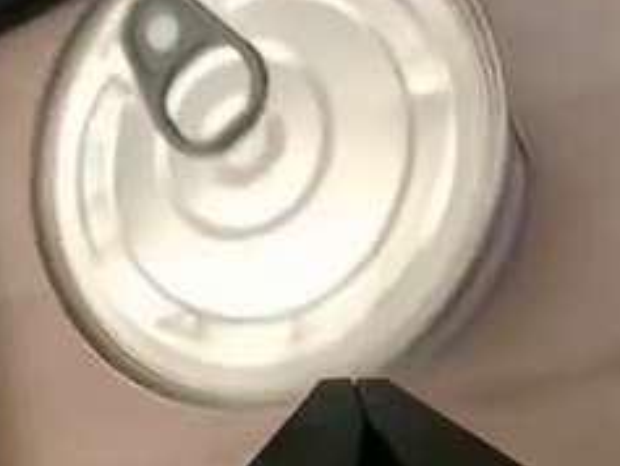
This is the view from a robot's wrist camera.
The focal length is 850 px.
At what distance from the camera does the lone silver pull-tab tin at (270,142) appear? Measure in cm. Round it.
15 centimetres from the camera.
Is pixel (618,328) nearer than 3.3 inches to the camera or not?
No.
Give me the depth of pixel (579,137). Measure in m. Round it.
I'd estimate 0.16 metres.
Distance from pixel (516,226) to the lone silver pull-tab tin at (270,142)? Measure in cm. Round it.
Around 5 centimetres, point to point.
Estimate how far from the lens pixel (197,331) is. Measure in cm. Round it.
14 centimetres.
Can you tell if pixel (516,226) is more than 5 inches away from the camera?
Yes.
